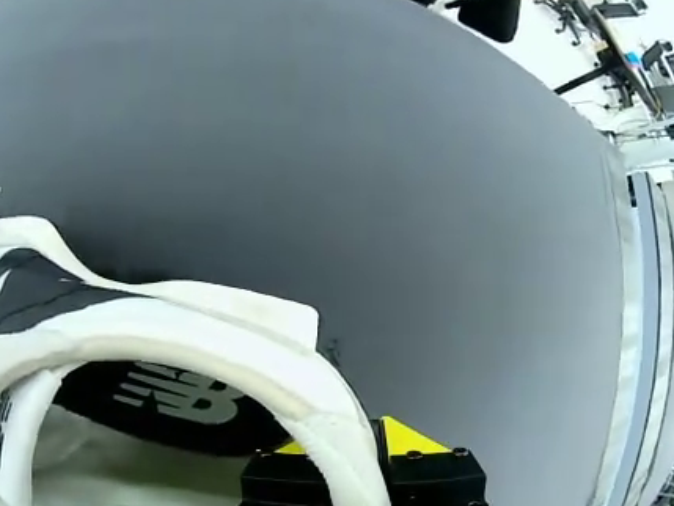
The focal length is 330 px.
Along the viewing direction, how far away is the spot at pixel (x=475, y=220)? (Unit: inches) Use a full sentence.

The image puts the spot at pixel (x=475, y=220) at a depth of 10.6 inches.

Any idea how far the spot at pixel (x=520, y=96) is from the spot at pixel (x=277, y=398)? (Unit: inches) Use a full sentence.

The Euclidean distance from the spot at pixel (x=520, y=96) to the spot at pixel (x=277, y=398) measures 16.9 inches.

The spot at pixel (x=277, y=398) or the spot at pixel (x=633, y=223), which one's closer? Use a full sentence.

In this photo, of the spot at pixel (x=633, y=223) and the spot at pixel (x=277, y=398), the one closer to the camera is the spot at pixel (x=277, y=398).

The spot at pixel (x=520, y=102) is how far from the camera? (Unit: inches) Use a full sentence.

The distance from the camera to the spot at pixel (x=520, y=102) is 13.2 inches.

